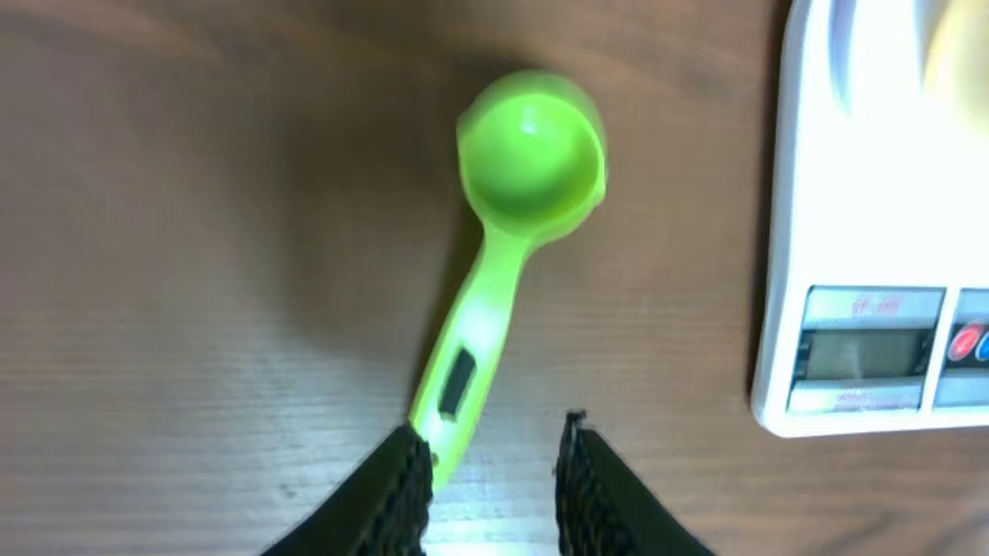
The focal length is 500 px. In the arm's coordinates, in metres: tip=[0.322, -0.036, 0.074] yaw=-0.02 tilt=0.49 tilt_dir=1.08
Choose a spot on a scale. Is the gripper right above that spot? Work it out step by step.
Scale: pixel (873, 349)
Where the gripper would land: (444, 375)
Offset right in the image ≈ 0.169 m
Offset up in the image ≈ 0.004 m
Image right, in the arm's axes = (cos(yaw), sin(yaw)) = (cos(-0.02), sin(-0.02)) = (1.000, -0.020)
Image up, in the arm's axes = (-sin(yaw), cos(yaw)) = (0.020, 1.000)
Move = offset right × image right + offset up × image up = 0.169 × (1.000, -0.020) + 0.004 × (0.020, 1.000) = (0.169, 0.001) m
New position = tip + move = (0.322, -0.036) + (0.169, 0.001) = (0.491, -0.035) m
Distance to move = √(0.169² + 0.001²) = 0.169 m
Lined up (within 0.02 m)? 0.169 ≥ 0.02, so no
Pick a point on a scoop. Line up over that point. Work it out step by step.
Scoop: pixel (530, 136)
Where the gripper would land: (444, 375)
Offset right in the image ≈ 0.027 m
Offset up in the image ≈ 0.079 m
Image right, in the arm's axes = (cos(yaw), sin(yaw)) = (cos(-0.02), sin(-0.02)) = (1.000, -0.020)
Image up, in the arm's axes = (-sin(yaw), cos(yaw)) = (0.020, 1.000)
Move = offset right × image right + offset up × image up = 0.027 × (1.000, -0.020) + 0.079 × (0.020, 1.000) = (0.029, 0.078) m
New position = tip + move = (0.322, -0.036) + (0.029, 0.078) = (0.351, 0.042) m
Distance to move = √(0.029² + 0.078²) = 0.083 m
Already lined up (within 0.02 m)? 0.083 ≥ 0.02, so no
